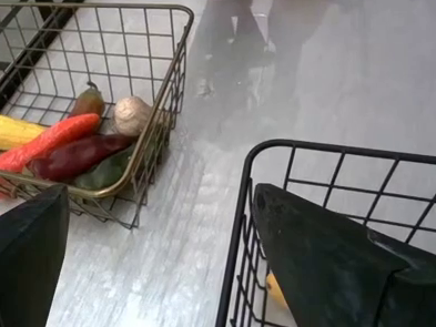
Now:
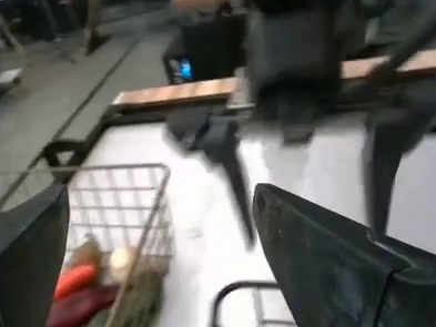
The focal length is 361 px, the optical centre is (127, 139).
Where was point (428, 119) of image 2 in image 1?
out of view
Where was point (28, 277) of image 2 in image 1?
on the gripper
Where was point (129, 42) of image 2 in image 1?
out of view
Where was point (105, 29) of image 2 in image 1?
out of view
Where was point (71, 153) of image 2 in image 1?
out of view
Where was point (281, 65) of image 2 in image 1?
out of view
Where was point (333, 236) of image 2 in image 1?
on the gripper
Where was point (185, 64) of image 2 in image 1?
out of view
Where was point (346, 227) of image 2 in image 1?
on the gripper
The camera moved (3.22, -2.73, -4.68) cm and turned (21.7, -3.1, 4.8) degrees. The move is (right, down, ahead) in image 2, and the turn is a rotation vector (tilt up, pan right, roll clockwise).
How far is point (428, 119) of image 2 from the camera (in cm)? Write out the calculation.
Match in image 1: out of view, so can't triangulate
Estimated depth ≈ 20.5 cm
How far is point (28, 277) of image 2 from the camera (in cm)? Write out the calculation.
Match in image 1: it moves with the camera, so can't triangulate
Estimated depth ≈ 7.5 cm
